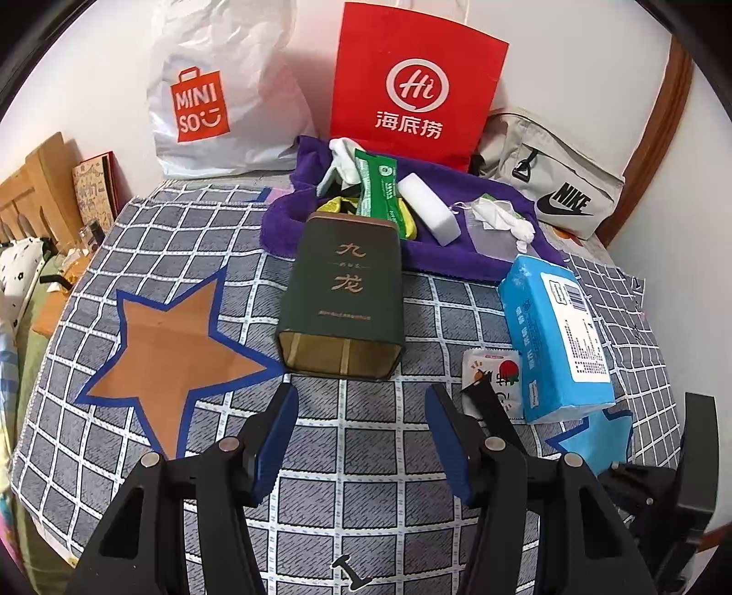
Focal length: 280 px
(1) Between the grey Nike pouch @ column 554, row 183 and the spot at pixel column 422, row 189, what's closest to the camera? Tell me briefly.
Solution: The spot at pixel column 422, row 189, by the look of it.
(2) Do you think the dark green tin @ column 343, row 298 or the purple towel @ column 458, row 261 is closer to the camera? Tell me briefly.
Solution: The dark green tin is in front.
(3) Work out how far the green sachet @ column 380, row 192 is from the camera's viewpoint. Report lengths in m. Tell me briefly.
Solution: 0.279 m, roughly.
(4) Compute the depth of the spot at pixel column 445, row 527 in camera coordinates. Report lengths in m. Tell me briefly.
Solution: I'd estimate 0.153 m.
(5) Please report the distance between the lens and the white sponge block @ column 430, row 208. Report lengths in m. Tell me briefly.
Solution: 0.276 m.
(6) Which is at a greater distance from the camera, the spot at pixel column 363, row 167 or the spot at pixel column 535, row 183? Tell me briefly.
Solution: The spot at pixel column 535, row 183, it's more distant.
